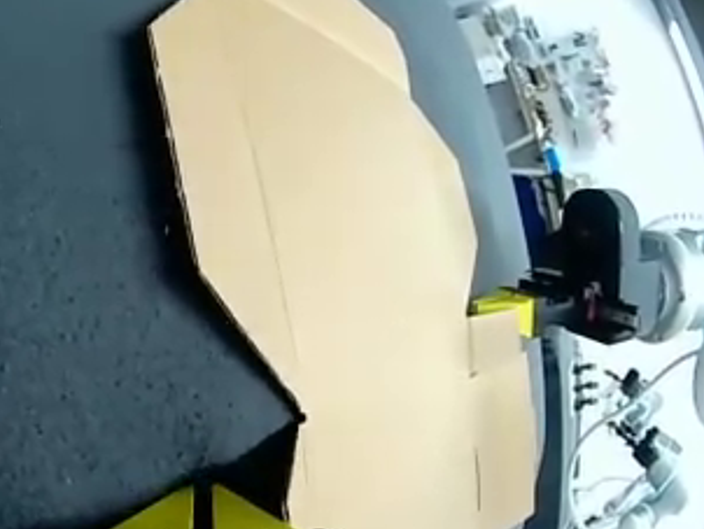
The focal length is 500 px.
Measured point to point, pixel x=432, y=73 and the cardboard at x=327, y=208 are 27.1 centimeters apart.
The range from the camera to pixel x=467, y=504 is 25.3 centimeters.
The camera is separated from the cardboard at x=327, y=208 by 16.0 centimeters.
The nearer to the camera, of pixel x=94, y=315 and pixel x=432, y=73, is pixel x=94, y=315.
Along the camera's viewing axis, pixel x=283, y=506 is 11.1 centimeters out.
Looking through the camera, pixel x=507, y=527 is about 31.7 centimeters away.
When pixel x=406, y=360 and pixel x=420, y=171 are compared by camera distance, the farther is pixel x=420, y=171.
